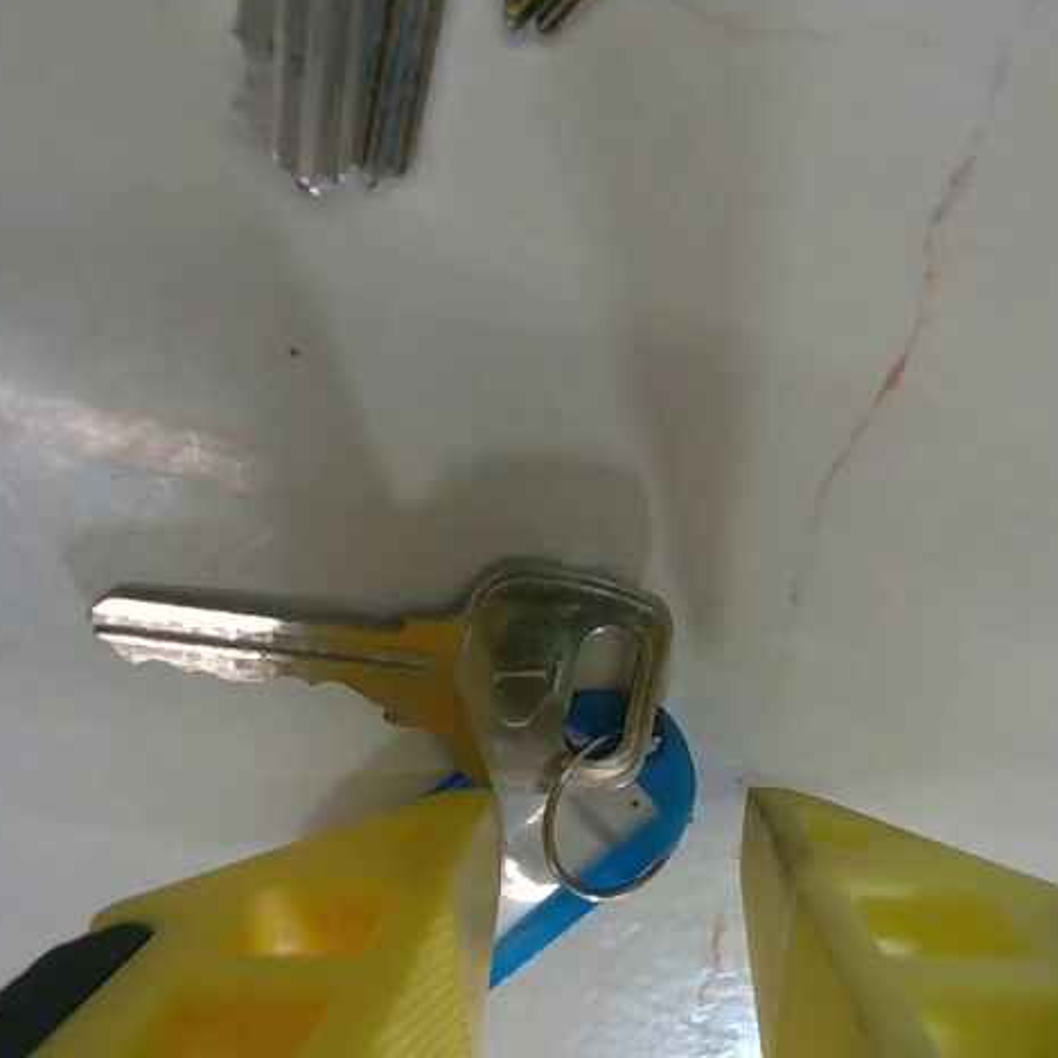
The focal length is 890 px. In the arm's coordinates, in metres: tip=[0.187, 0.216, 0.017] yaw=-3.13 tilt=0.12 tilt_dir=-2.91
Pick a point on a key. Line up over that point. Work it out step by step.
Key: at (483, 673)
Spot straight below the gripper: (621, 818)
Error right in the image ≈ -0.014 m
Error up in the image ≈ 0.021 m
Image right, in the arm's axes = (cos(yaw), sin(yaw)) = (cos(-3.13), sin(-3.13)) = (-1.000, -0.012)
Image up, in the arm's axes = (-sin(yaw), cos(yaw)) = (0.012, -1.000)
Move = error right * image right + error up * image up = -0.014 * (-1.000, -0.012) + 0.021 * (0.012, -1.000) = (0.014, -0.021) m
Target = tip + move = (0.187, 0.216) + (0.014, -0.021) = (0.201, 0.195) m
Distance to move = sqrt(0.014^2 + (-0.021)^2) = 0.025 m
Lined up before moving (within 0.02 m)? 0.025 >= 0.02, so no
